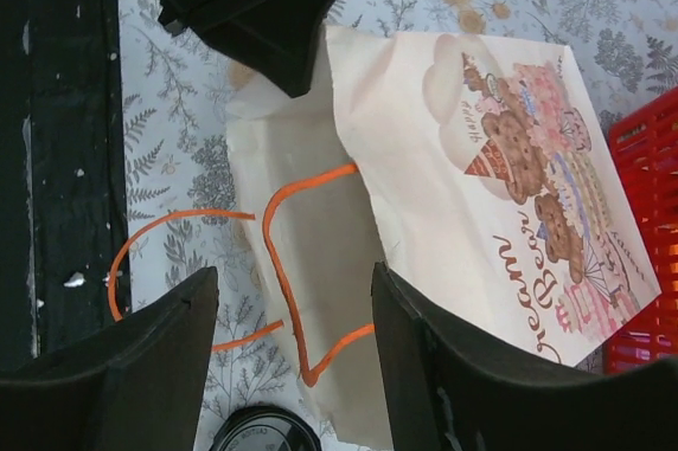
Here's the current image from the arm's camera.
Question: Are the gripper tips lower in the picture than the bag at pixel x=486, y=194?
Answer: Yes

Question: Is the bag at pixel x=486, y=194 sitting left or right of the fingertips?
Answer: Right

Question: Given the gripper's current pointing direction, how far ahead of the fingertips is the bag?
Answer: 9.6 centimetres

